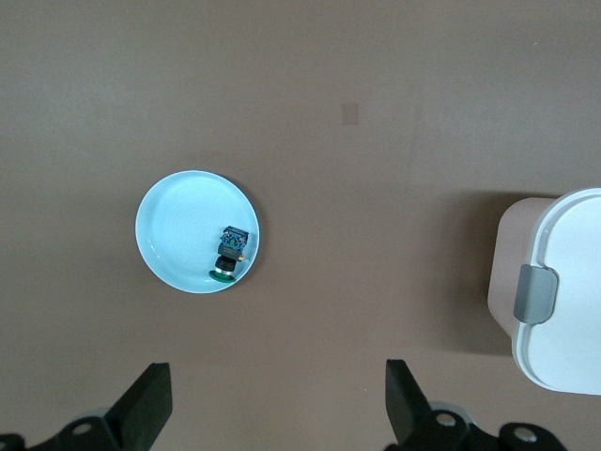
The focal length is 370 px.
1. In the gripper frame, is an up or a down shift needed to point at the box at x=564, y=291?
down
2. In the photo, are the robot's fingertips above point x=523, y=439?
yes
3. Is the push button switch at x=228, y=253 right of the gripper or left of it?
left
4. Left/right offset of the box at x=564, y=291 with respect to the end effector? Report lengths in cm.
right 29.4cm
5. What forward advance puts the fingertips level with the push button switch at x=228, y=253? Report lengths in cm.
35.9cm
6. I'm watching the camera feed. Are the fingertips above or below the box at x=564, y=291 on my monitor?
below
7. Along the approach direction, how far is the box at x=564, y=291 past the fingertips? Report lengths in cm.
22.6cm
